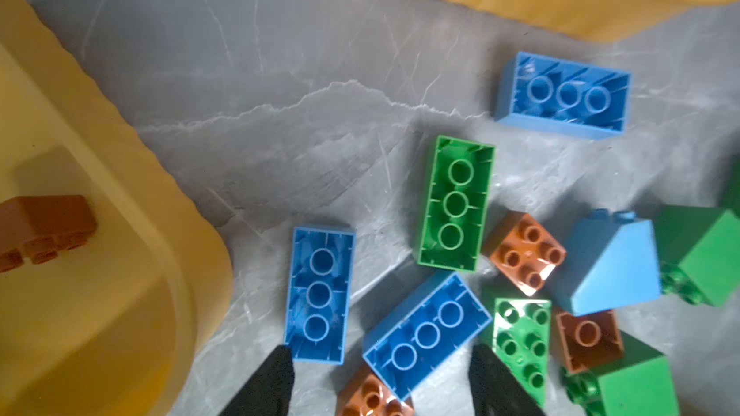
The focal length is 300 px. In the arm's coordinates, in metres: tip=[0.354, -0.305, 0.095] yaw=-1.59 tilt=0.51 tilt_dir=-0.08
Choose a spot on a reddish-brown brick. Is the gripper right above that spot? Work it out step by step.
Reddish-brown brick: pixel (373, 414)
Where the gripper would land: (378, 290)
Offset right in the image ≈ -0.003 m
Offset up in the image ≈ -0.059 m
Image right, in the arm's axes = (cos(yaw), sin(yaw)) = (cos(-1.59), sin(-1.59)) = (-0.019, -1.000)
Image up, in the arm's axes = (-sin(yaw), cos(yaw)) = (1.000, -0.019)
Move = offset right × image right + offset up × image up = -0.003 × (-0.019, -1.000) + (-0.059) × (1.000, -0.019) = (-0.059, 0.004) m
Target = tip + move = (0.354, -0.305) + (-0.059, 0.004) = (0.295, -0.301) m
Length of the move = √((-0.059)² + 0.004²) = 0.059 m
Lined up (within 0.02 m)? 0.059 ≥ 0.02, so no
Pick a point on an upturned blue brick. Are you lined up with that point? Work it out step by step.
Upturned blue brick: pixel (429, 334)
Where the gripper would land: (378, 290)
Offset right in the image ≈ 0.027 m
Offset up in the image ≈ -0.019 m
Image right, in the arm's axes = (cos(yaw), sin(yaw)) = (cos(-1.59), sin(-1.59)) = (-0.019, -1.000)
Image up, in the arm's axes = (-sin(yaw), cos(yaw)) = (1.000, -0.019)
Move = offset right × image right + offset up × image up = 0.027 × (-0.019, -1.000) + (-0.019) × (1.000, -0.019) = (-0.020, -0.027) m
Target = tip + move = (0.354, -0.305) + (-0.020, -0.027) = (0.334, -0.332) m
Length of the move = √((-0.020)² + (-0.027)²) = 0.034 m
Lined up (within 0.02 m)? 0.034 ≥ 0.02, so no
